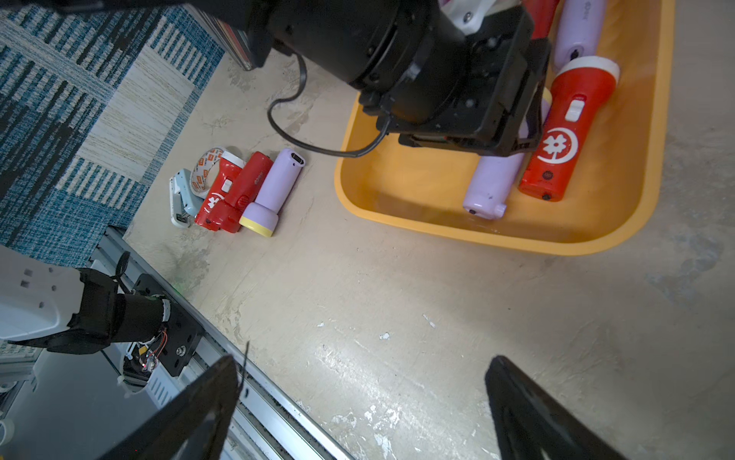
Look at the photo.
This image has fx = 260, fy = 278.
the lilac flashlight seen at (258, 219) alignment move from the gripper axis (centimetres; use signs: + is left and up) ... (+14.5, -6.0)
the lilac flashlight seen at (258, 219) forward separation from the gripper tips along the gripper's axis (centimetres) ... 25.7
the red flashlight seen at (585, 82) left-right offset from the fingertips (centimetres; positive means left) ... -20.0
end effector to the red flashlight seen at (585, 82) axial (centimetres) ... 20.2
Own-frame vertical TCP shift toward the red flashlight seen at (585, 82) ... up
